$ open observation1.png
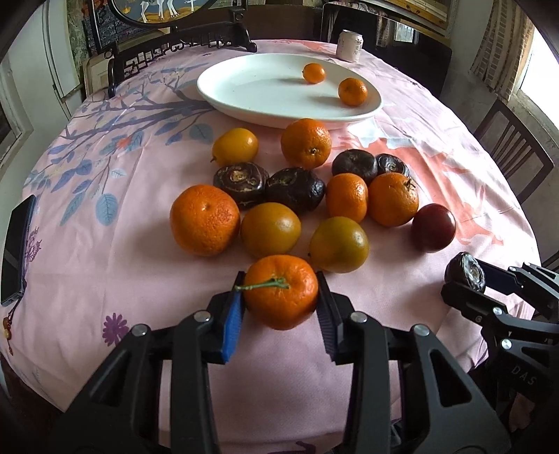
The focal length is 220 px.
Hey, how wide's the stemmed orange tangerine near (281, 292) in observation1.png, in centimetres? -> around 3.7 cm
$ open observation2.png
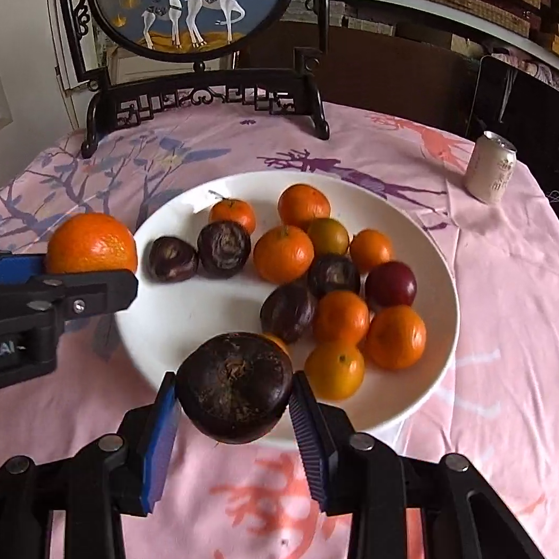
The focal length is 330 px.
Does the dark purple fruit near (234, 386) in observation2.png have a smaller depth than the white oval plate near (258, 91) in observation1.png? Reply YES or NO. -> YES
